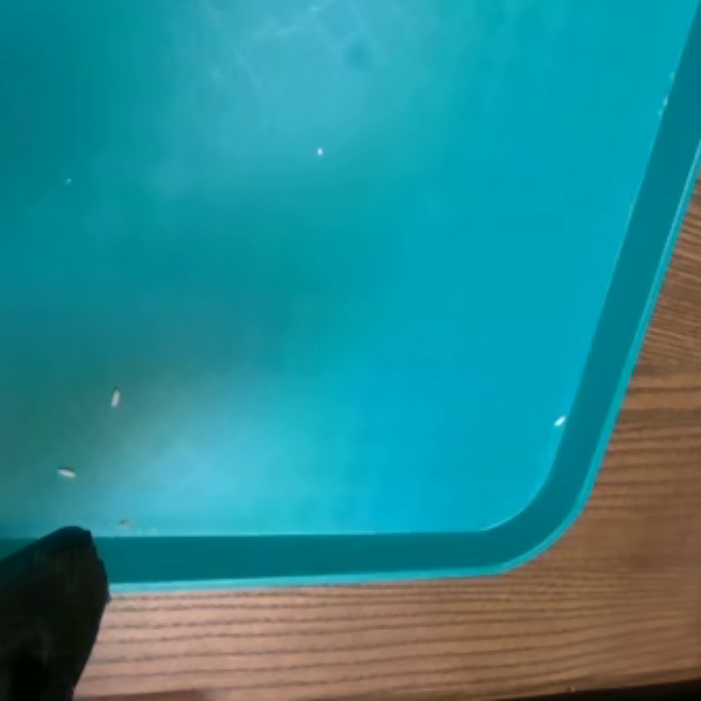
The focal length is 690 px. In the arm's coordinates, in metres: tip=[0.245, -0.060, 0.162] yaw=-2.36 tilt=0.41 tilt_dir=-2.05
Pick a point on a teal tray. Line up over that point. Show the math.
Teal tray: pixel (224, 203)
Going straight down, the gripper lands at: (244, 269)
Error right in the picture ≈ -0.005 m
Error up in the picture ≈ 0.025 m
Picture right, in the arm's axes = (cos(yaw), sin(yaw)) = (cos(-2.36), sin(-2.36)) = (-0.710, -0.704)
Picture up, in the arm's axes = (-sin(yaw), cos(yaw)) = (0.704, -0.710)
Move = error right * picture right + error up * picture up = -0.005 * (-0.710, -0.704) + 0.025 * (0.704, -0.710) = (0.021, -0.014) m
New position = tip + move = (0.245, -0.060) + (0.021, -0.014) = (0.266, -0.074) m
Distance to move = sqrt(0.021^2 + (-0.014)^2) = 0.025 m
Lined up already (within 0.02 m)? 0.025 >= 0.02, so no
